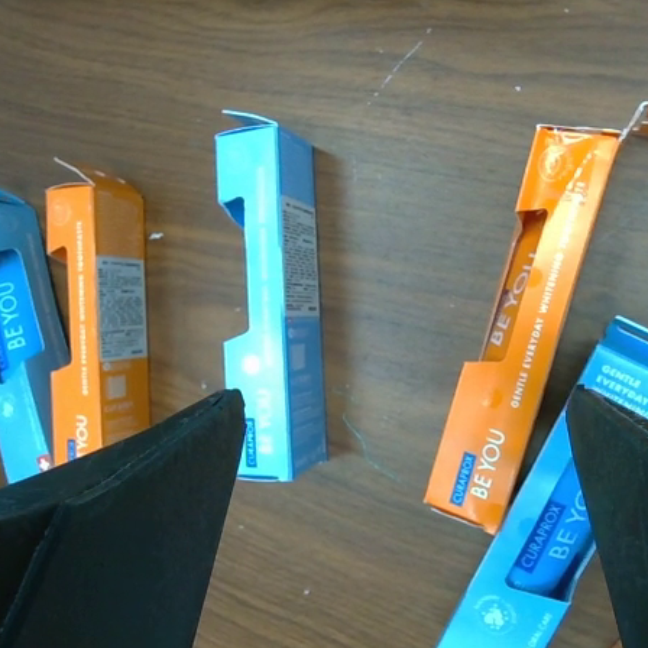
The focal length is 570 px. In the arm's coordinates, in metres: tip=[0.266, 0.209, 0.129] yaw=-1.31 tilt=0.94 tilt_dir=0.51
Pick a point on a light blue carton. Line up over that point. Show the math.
Light blue carton: pixel (274, 360)
Spot straight below the gripper: (471, 381)
Gap right in the picture: about -0.089 m
Gap up in the picture: about 0.007 m
Picture right, in the arm's axes = (cos(yaw), sin(yaw)) = (cos(-1.31), sin(-1.31)) = (0.258, -0.966)
Picture up, in the arm's axes = (-sin(yaw), cos(yaw)) = (0.966, 0.258)
Move = gap right * picture right + gap up * picture up = -0.089 * (0.258, -0.966) + 0.007 * (0.966, 0.258) = (-0.016, 0.088) m
Target = tip + move = (0.266, 0.209) + (-0.016, 0.088) = (0.250, 0.297) m
Length of the move = sqrt((-0.016)^2 + 0.088^2) = 0.089 m
Lined up before moving (within 0.02 m)? 0.089 >= 0.02, so no
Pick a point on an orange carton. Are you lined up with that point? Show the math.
Orange carton: pixel (499, 392)
Spot straight below the gripper: (471, 381)
Gap right in the picture: about 0.010 m
Gap up in the picture: about -0.004 m
Picture right, in the arm's axes = (cos(yaw), sin(yaw)) = (cos(-1.31), sin(-1.31)) = (0.258, -0.966)
Picture up, in the arm's axes = (-sin(yaw), cos(yaw)) = (0.966, 0.258)
Move = gap right * picture right + gap up * picture up = 0.010 * (0.258, -0.966) + (-0.004) * (0.966, 0.258) = (-0.001, -0.011) m
Target = tip + move = (0.266, 0.209) + (-0.001, -0.011) = (0.265, 0.198) m
Length of the move = sqrt((-0.001)^2 + (-0.011)^2) = 0.011 m
Lined up (within 0.02 m)? 0.011 < 0.02, so yes
